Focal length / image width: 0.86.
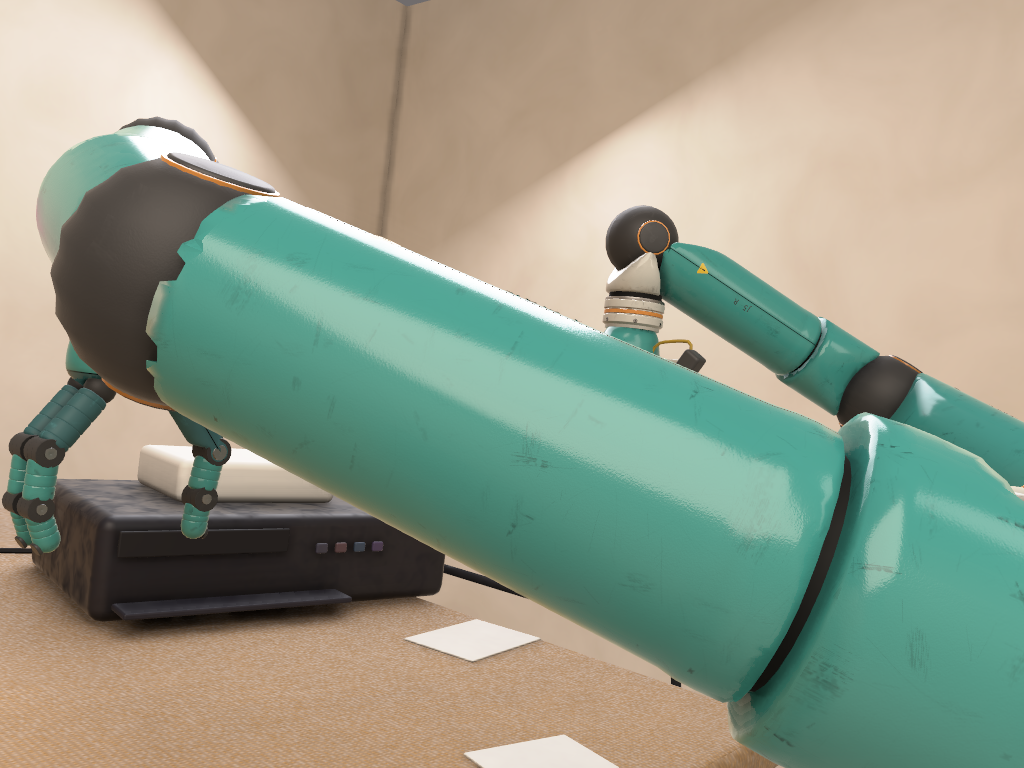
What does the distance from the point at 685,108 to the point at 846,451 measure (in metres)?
2.850

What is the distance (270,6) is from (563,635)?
100.12 inches

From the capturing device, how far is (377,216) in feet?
12.505

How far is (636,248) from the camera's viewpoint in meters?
0.852

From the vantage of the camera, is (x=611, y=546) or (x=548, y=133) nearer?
(x=611, y=546)

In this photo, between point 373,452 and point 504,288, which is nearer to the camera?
point 373,452

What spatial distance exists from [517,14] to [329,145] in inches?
35.58

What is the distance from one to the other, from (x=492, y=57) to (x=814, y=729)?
139.64 inches

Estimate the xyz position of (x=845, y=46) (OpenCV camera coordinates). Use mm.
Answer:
(977, -988, 2598)

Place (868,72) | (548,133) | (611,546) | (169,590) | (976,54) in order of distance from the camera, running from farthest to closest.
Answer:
(548,133), (868,72), (976,54), (169,590), (611,546)

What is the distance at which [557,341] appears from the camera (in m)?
0.268

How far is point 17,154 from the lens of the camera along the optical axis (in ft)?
8.862

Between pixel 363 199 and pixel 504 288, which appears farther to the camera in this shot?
pixel 363 199

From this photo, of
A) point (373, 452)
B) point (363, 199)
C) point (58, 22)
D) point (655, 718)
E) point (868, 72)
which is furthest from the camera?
point (363, 199)

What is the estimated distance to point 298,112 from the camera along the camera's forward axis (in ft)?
11.354

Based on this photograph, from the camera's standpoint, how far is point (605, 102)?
3130 millimetres

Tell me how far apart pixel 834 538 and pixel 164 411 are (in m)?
3.185

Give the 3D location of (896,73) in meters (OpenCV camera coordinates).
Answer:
(1.083, -0.875, 2.499)

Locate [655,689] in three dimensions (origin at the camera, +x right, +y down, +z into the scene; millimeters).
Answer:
(170, 362, 1051)

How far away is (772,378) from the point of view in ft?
8.734

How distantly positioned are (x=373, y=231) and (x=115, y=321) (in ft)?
11.789

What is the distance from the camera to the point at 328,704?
888 millimetres

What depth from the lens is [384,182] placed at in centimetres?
382.5
